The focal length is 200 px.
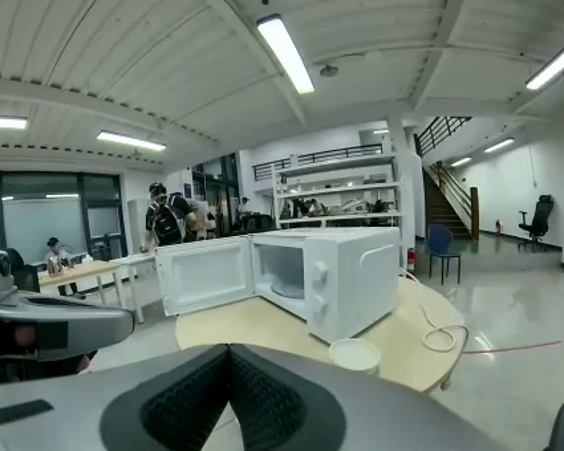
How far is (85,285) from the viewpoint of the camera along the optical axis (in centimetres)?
252.5

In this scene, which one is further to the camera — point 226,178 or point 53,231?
point 226,178

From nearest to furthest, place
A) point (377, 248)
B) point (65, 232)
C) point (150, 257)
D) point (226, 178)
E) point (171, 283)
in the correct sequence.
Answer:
1. point (377, 248)
2. point (171, 283)
3. point (150, 257)
4. point (65, 232)
5. point (226, 178)

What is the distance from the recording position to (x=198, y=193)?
4.865m

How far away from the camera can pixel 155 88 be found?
1.971 metres

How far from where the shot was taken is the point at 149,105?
2.248 m

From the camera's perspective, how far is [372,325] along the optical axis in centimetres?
53.3

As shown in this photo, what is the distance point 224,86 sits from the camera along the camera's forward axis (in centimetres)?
237.4

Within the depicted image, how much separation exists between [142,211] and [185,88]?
8.917ft

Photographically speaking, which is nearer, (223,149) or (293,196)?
(293,196)

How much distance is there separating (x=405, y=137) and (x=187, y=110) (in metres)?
3.536

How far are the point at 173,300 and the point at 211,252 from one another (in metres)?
0.219

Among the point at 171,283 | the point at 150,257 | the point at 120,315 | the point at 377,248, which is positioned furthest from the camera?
the point at 150,257

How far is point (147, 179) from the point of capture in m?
4.065

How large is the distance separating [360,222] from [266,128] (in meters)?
2.515

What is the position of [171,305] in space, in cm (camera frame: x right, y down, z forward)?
(-37.0, 27.8, 58.5)

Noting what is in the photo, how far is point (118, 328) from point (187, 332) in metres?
0.495

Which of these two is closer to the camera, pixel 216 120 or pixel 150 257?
pixel 150 257

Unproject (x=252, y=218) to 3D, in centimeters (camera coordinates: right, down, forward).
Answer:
(-24.8, -6.4, 171.8)

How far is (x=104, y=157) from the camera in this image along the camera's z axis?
3114 millimetres

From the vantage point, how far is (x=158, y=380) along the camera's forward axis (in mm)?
51

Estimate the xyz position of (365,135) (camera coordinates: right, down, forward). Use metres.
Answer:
(2.014, -2.087, 4.619)

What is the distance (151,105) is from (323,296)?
3.253m
